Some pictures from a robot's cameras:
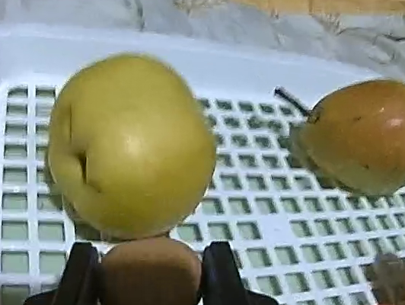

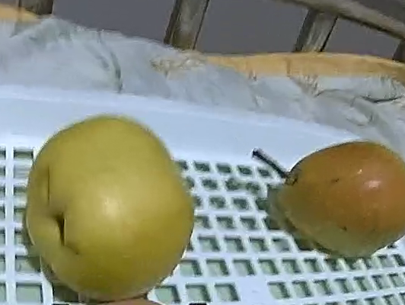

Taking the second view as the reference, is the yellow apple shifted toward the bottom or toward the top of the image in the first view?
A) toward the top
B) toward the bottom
A)
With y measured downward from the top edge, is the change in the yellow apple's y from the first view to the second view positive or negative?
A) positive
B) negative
A)
